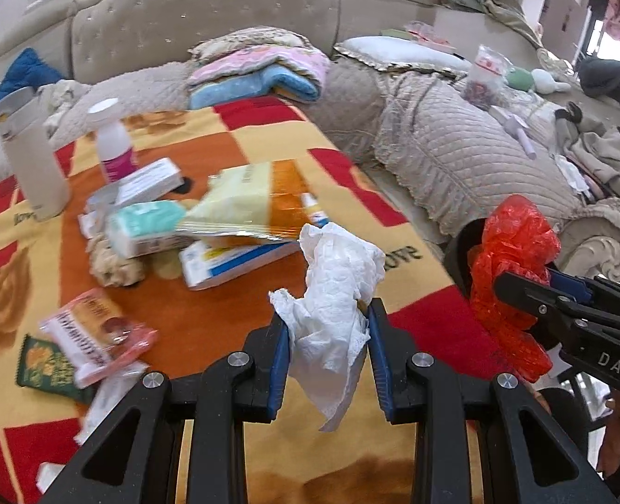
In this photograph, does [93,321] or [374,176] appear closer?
[93,321]

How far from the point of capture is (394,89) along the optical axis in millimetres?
1018

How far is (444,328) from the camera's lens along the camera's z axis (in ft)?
0.699

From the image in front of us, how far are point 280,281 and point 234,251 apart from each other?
1.71 inches

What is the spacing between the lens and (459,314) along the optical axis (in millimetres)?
226

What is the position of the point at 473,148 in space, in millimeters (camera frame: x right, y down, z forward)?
(496, -312, 730)

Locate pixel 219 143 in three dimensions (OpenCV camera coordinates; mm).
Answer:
(-127, -149, 364)

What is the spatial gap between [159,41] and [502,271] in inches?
60.94

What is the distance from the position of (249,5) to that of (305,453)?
1571 mm

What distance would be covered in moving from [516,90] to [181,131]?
1280 mm

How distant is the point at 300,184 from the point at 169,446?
0.219 metres

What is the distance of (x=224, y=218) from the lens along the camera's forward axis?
19.9 centimetres

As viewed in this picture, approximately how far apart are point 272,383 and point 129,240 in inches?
6.89

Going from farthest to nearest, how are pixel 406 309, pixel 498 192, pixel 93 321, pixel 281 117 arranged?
pixel 498 192 > pixel 281 117 > pixel 406 309 > pixel 93 321

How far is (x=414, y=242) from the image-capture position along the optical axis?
0.278 meters

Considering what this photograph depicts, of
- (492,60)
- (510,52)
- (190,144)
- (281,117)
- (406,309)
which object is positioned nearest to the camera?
(406,309)

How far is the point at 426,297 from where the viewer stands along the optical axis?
0.767 ft

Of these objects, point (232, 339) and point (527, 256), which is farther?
point (232, 339)

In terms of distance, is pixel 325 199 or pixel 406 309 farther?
pixel 325 199

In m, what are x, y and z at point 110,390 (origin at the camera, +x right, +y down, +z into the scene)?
(-0.141, 0.098, 0.147)

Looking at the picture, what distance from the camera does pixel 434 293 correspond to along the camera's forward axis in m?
0.237

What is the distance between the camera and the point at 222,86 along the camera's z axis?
2.551 feet

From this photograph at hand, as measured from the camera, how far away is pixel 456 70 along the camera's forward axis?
1.116 metres
